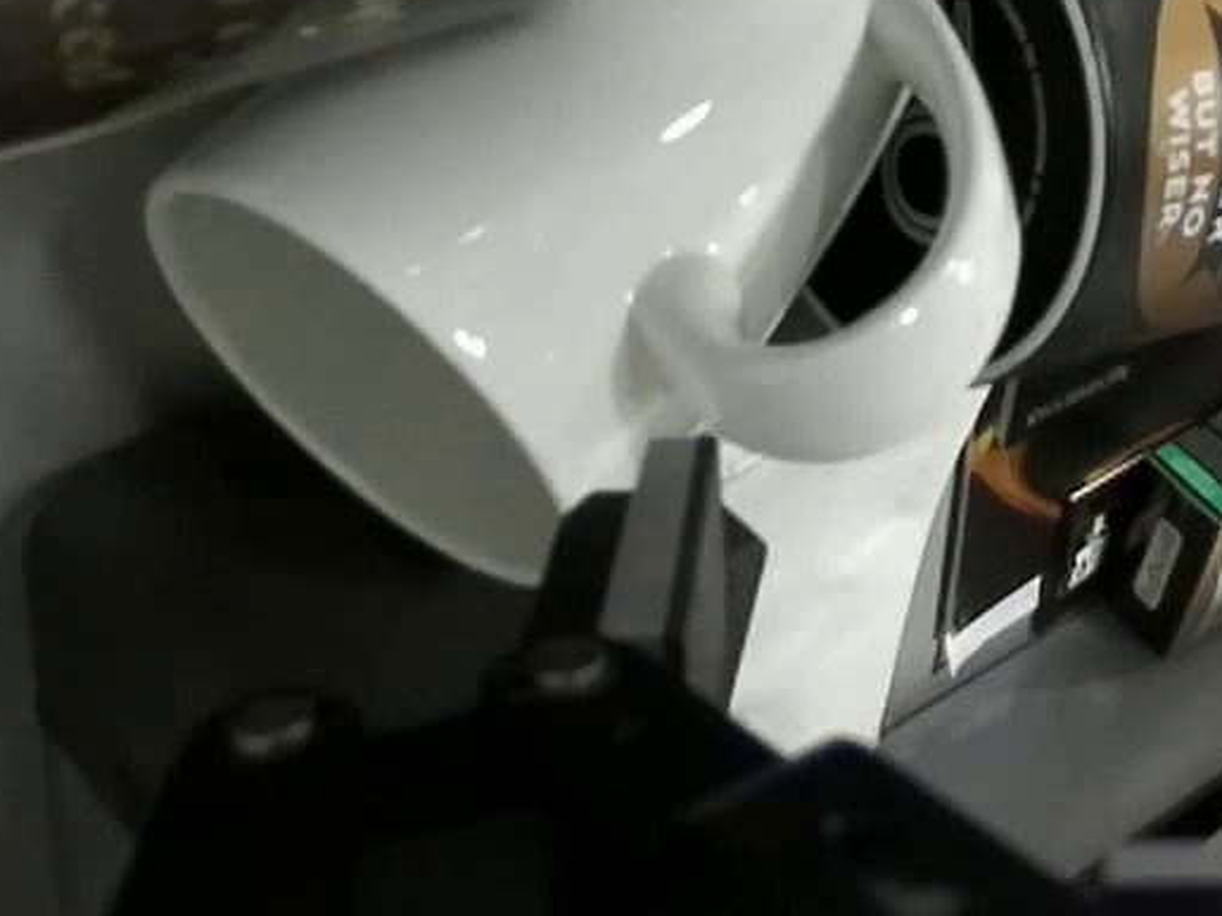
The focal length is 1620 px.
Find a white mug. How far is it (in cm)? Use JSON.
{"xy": [492, 233], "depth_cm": 18.0}
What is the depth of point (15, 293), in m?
0.231
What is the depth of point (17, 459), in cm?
24.8
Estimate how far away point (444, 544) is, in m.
0.221
